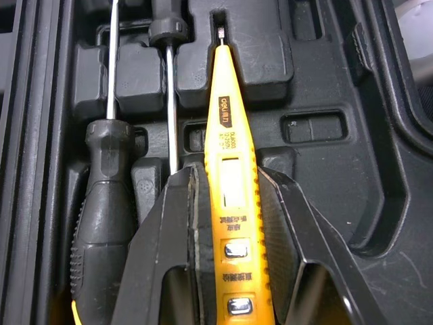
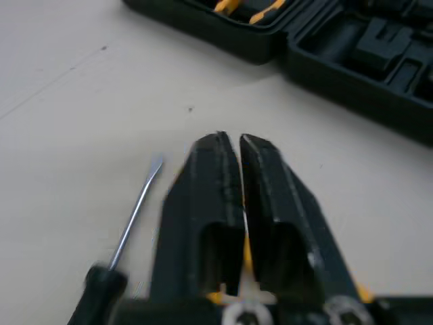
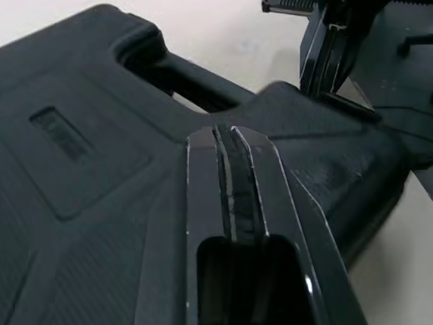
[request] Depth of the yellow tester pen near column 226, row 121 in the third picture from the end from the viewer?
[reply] 9.7 centimetres.
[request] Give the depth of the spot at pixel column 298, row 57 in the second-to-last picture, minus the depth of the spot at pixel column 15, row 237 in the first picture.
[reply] 10.6 centimetres.
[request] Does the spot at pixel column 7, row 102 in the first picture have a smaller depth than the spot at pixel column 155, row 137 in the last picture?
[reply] Yes.
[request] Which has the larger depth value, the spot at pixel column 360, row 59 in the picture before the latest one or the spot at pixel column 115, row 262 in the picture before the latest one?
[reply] The spot at pixel column 360, row 59 in the picture before the latest one.
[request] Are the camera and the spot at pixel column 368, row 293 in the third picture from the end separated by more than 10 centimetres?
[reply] No.
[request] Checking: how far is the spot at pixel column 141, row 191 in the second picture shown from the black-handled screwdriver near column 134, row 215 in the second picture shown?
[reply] 1.8 centimetres.
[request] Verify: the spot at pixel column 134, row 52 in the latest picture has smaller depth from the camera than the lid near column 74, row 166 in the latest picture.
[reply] No.
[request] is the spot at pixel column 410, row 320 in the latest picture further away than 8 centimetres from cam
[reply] Yes.
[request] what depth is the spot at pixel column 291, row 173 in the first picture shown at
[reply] 10.2 centimetres.
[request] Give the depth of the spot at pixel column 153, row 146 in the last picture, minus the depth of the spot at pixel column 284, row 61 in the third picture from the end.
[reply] 2.6 centimetres.
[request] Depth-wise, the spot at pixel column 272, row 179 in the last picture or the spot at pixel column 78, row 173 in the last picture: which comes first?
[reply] The spot at pixel column 272, row 179 in the last picture.
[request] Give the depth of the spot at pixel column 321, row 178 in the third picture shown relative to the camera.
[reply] 11.3 centimetres.
